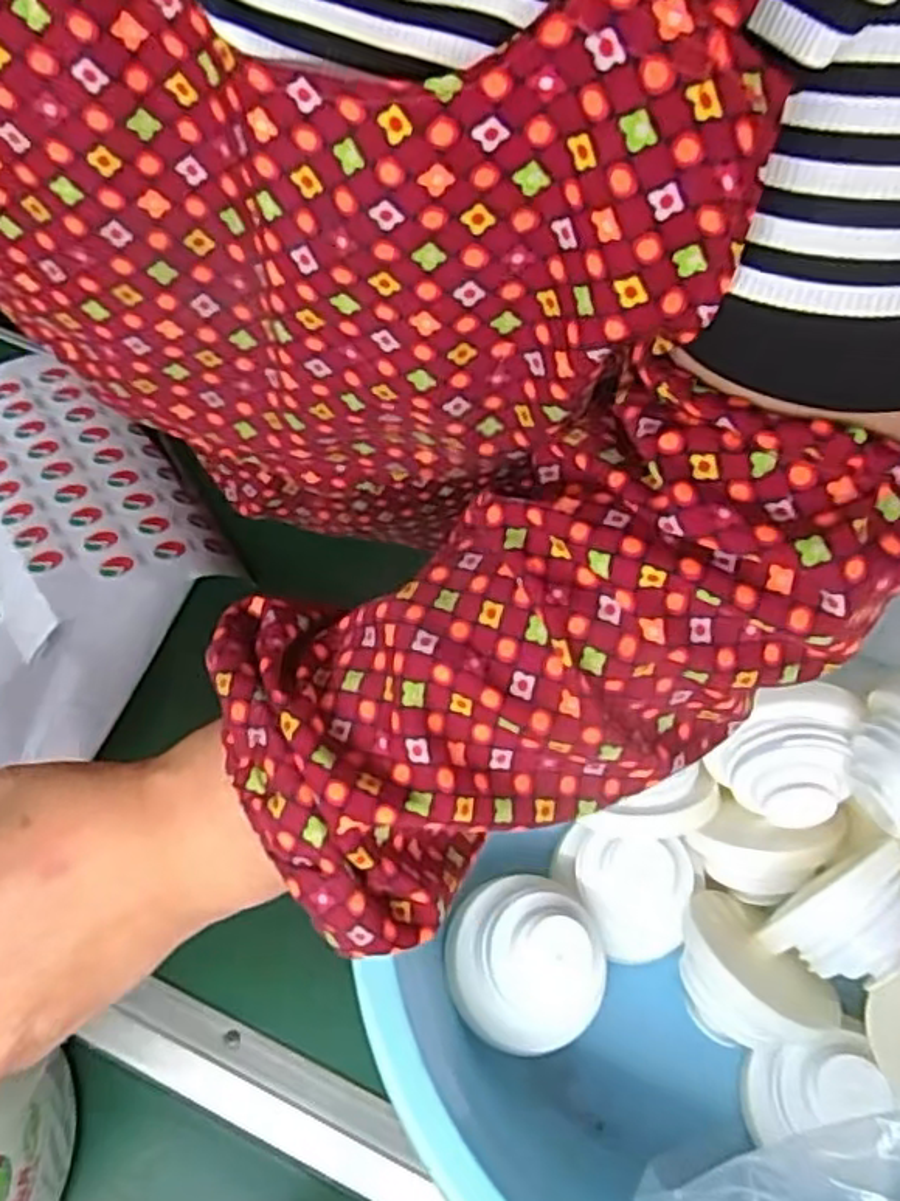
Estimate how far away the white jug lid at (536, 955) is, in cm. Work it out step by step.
Endpoints: (525, 875), (525, 1056)
True size: about 8.7 cm
Apparent size = 1056 - 875 = 181 px
Focal length: about 890 px
Distance from the camera = focal length * true size / apparent size = 890 * 8.7 / 181 = 42.8 cm
